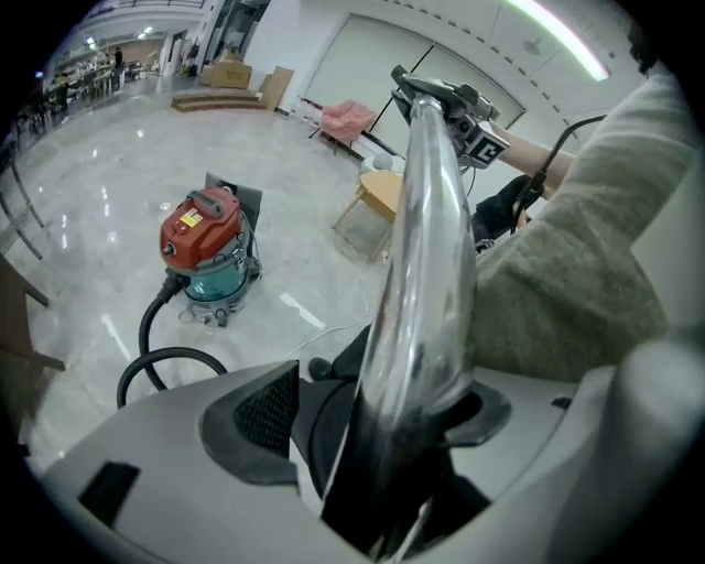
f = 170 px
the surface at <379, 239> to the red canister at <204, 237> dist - 53.5 in
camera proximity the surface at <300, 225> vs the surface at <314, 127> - The surface at <300, 225>
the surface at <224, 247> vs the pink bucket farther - Can't see any pink bucket
